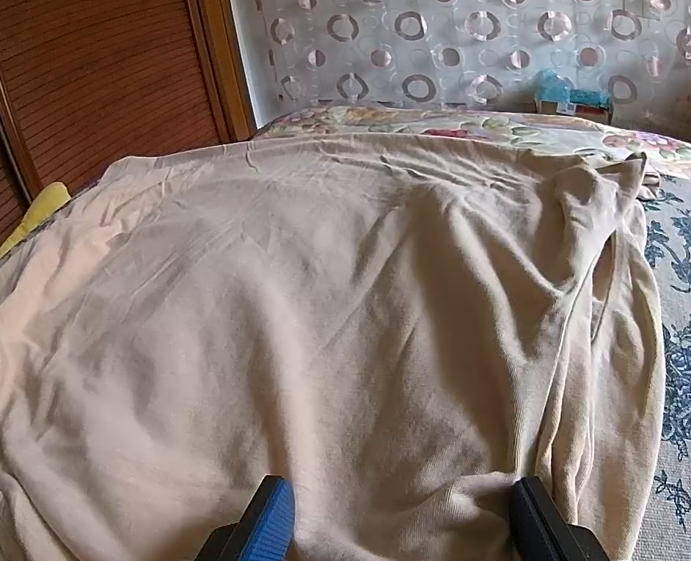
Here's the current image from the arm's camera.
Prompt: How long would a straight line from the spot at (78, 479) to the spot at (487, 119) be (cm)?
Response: 142 cm.

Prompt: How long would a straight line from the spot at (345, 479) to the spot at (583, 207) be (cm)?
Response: 16 cm.

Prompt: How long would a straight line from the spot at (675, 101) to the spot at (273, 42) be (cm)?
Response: 185 cm.

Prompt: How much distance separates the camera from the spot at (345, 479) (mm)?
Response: 118 mm.

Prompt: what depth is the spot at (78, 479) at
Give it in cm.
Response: 12 cm.

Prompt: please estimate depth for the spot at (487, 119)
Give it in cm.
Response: 132 cm.

